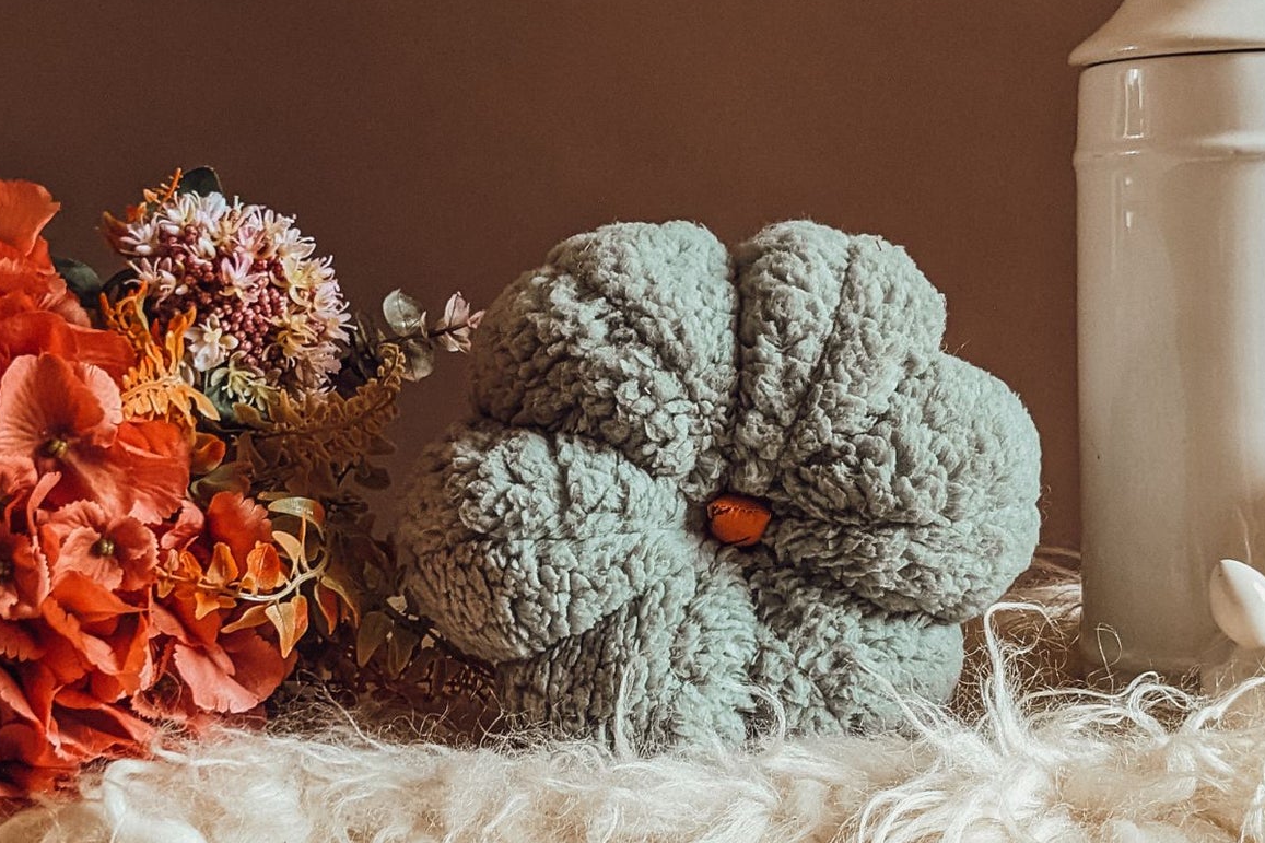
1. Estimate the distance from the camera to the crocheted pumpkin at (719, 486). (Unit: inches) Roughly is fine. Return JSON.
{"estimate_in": 34}
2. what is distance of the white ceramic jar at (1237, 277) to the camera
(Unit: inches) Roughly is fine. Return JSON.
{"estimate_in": 36}
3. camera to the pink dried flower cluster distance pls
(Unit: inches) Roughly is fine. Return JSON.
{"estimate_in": 36}
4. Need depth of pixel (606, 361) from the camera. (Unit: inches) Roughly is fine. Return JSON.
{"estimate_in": 33}
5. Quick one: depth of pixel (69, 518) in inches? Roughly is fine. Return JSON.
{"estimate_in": 32}
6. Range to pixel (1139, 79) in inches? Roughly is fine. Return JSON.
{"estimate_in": 37}
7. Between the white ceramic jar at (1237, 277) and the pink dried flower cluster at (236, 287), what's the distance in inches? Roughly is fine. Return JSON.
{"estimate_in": 13}
